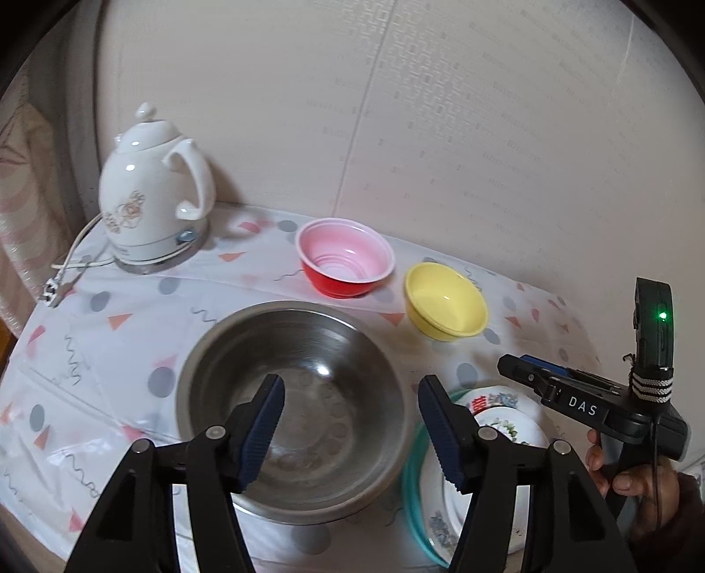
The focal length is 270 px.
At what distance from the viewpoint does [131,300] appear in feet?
0.78

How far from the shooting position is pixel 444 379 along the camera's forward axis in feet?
0.92

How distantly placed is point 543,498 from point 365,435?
0.595 feet

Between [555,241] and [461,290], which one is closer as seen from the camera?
[461,290]

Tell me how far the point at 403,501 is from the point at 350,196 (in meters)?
0.40

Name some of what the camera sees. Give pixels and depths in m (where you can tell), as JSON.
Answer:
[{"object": "wall", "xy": [441, 110], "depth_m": 0.285}, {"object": "white kettle", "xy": [152, 203], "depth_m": 0.219}, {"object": "patterned tablecloth", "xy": [110, 309]}]

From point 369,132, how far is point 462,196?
0.18 meters

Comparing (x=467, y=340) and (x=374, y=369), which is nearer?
(x=374, y=369)

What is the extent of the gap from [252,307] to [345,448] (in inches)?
5.71

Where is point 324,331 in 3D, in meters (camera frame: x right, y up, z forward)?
(-0.022, -0.023, 0.238)

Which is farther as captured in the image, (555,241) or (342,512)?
(555,241)

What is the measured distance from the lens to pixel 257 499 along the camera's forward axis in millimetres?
135

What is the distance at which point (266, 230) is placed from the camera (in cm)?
36.8

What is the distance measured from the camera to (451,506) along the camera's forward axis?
0.525 feet

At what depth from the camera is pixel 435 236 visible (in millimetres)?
447

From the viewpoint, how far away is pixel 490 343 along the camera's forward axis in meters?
0.34

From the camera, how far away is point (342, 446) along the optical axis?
211 millimetres

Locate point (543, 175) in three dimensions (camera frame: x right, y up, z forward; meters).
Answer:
(0.330, 0.221, 0.333)
